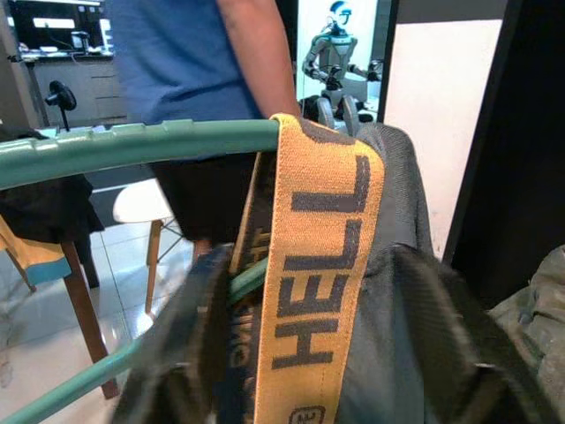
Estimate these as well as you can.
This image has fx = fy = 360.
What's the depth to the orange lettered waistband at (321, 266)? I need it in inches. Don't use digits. Four inches
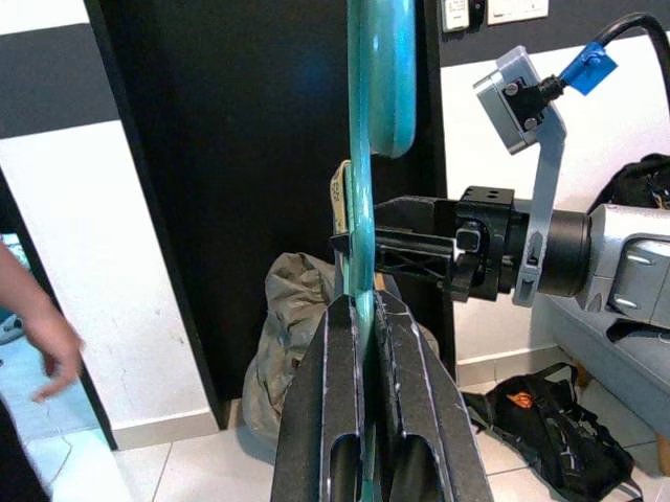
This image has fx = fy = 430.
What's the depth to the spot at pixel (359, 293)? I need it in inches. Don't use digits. Four inches
